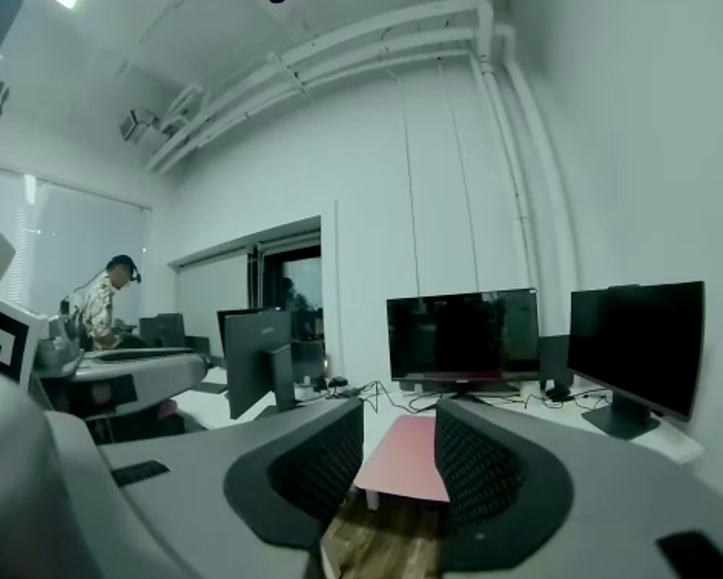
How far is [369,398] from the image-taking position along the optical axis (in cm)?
104.7

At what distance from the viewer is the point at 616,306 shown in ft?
1.471

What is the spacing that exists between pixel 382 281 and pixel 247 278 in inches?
48.75

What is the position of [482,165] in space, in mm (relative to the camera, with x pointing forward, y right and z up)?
(1036, 634, 677)

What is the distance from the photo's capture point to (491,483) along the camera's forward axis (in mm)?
58

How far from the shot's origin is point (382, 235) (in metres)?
1.253

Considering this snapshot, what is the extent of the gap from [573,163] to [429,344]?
4.007ft

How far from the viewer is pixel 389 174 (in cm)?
125.5

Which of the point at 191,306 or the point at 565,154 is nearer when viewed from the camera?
the point at 565,154

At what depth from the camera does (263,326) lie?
0.887m

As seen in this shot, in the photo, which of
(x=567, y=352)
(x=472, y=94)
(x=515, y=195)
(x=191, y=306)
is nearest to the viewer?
(x=567, y=352)

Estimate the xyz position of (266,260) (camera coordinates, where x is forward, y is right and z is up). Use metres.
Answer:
(1.864, -0.781, 0.233)

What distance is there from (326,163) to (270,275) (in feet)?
3.192

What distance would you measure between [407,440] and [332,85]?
2.265 meters

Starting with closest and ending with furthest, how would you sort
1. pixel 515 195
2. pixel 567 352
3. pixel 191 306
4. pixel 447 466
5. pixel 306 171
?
pixel 447 466
pixel 567 352
pixel 515 195
pixel 306 171
pixel 191 306

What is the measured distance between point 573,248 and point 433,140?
961mm

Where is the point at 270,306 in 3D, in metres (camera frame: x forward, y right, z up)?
(1.868, -0.738, -0.138)

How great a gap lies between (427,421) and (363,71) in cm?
207.2

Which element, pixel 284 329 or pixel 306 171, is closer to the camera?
pixel 284 329

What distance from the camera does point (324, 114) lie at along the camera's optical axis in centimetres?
148.7

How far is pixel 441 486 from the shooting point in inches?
17.32

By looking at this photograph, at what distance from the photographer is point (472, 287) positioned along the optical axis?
1.048 metres

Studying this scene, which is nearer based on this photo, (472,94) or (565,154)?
(565,154)
